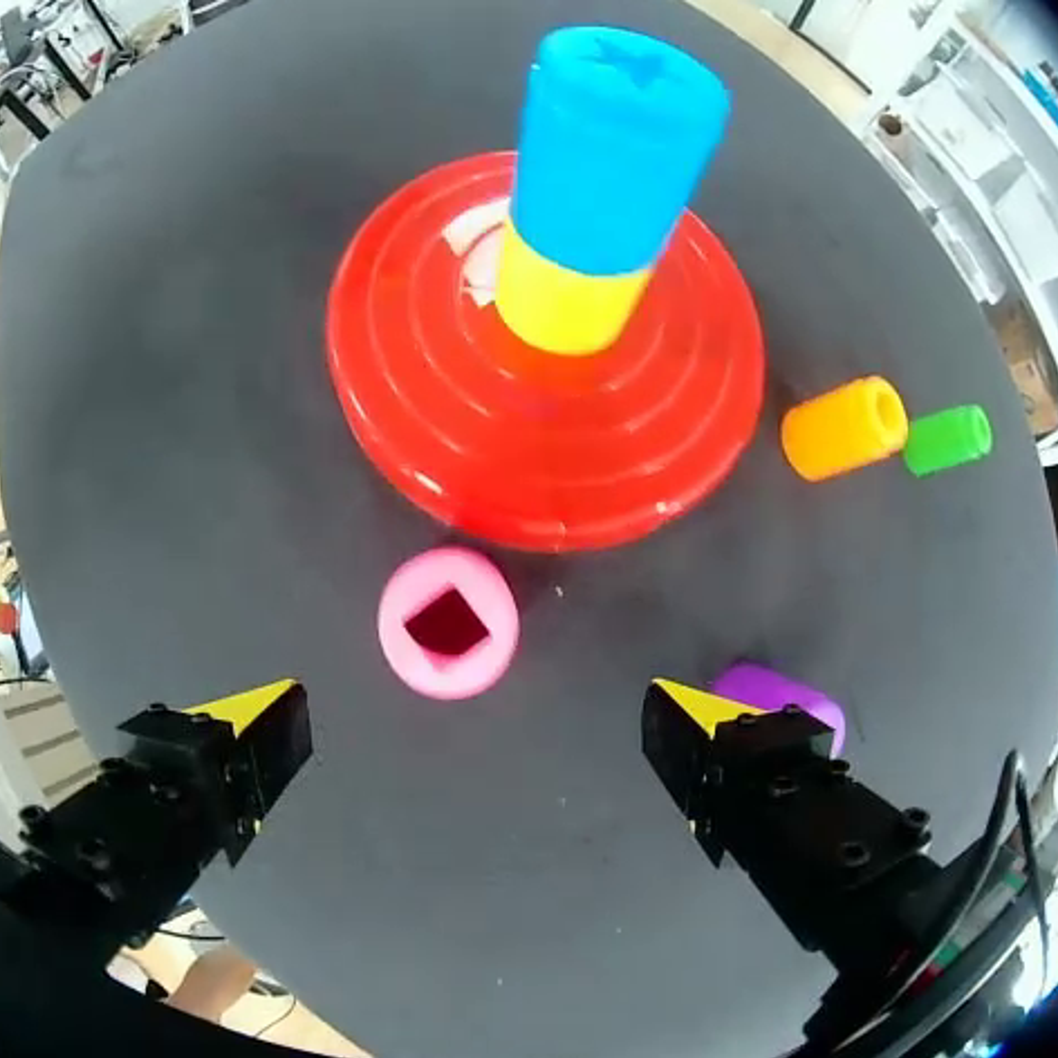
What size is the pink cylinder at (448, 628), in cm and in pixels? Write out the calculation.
Real span ≈ 3.8 cm
Edge pixels: (448, 548), (448, 698)
Apparent span = 698 − 548 = 150 px
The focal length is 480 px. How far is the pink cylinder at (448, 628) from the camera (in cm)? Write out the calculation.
Depth = focal length × real span ÷ apparent span = 480 × 3.8 ÷ 150 = 12.2 cm
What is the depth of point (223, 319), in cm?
16.9
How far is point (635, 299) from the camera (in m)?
0.128
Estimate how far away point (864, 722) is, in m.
0.166
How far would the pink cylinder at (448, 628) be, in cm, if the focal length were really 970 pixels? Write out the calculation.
Depth = focal length × real span ÷ apparent span = 970 × 3.8 ÷ 150 = 24.6 cm
